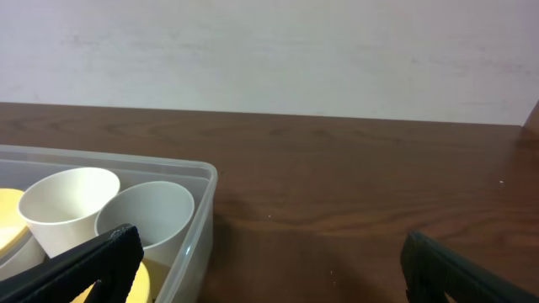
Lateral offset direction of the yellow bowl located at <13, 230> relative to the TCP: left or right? I'd say left.
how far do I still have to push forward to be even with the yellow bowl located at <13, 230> The yellow bowl located at <13, 230>: 0.11m.
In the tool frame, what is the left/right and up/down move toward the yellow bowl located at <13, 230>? It's 0.21m left and 0.08m down in the gripper's frame.
